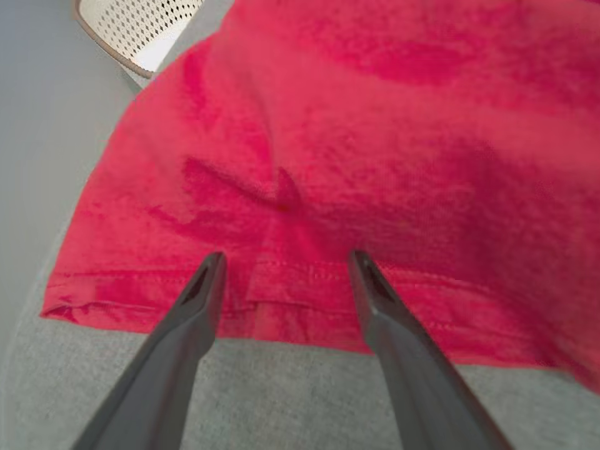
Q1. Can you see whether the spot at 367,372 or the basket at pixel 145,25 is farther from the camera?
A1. the basket at pixel 145,25

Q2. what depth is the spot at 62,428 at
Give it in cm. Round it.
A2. 11 centimetres

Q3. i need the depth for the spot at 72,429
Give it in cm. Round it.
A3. 11 centimetres

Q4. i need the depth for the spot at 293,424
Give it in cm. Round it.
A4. 10 centimetres

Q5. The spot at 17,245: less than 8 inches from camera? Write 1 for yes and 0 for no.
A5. 0

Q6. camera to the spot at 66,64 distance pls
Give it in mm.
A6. 631 millimetres

